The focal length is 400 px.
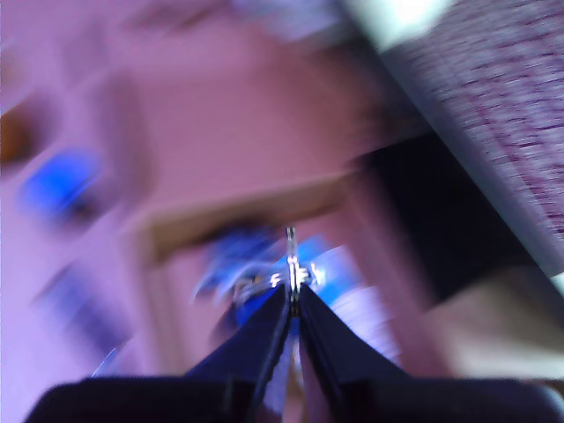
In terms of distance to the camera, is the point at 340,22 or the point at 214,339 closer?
the point at 214,339

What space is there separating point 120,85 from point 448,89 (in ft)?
1.008

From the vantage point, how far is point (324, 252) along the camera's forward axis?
0.388 m

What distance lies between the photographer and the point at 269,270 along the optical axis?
13.49 inches

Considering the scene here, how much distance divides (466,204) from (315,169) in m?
0.230

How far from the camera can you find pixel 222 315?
12.92 inches

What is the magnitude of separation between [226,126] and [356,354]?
0.318 meters

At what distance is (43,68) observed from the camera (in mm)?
375

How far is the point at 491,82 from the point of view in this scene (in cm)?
32.2

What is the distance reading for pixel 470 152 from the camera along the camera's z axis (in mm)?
349

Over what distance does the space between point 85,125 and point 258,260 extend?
0.653 feet

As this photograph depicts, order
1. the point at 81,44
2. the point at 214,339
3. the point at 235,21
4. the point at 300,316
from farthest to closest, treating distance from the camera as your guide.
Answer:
the point at 235,21 → the point at 81,44 → the point at 214,339 → the point at 300,316

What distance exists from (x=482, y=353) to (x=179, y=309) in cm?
29.7

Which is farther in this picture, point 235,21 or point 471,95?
point 235,21

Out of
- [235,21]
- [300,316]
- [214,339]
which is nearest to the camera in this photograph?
[300,316]

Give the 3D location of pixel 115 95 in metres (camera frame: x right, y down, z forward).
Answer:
(-0.166, -0.112, 0.389)

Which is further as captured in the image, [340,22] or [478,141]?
[340,22]

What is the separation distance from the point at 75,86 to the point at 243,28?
0.649 ft

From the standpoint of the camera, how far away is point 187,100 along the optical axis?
394 mm

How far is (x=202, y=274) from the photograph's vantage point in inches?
13.31

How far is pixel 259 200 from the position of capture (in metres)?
0.340

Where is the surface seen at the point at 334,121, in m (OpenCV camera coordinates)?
(0.049, -0.094, 0.416)

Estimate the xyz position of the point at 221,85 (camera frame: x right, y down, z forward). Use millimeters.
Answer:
(-69, -133, 422)
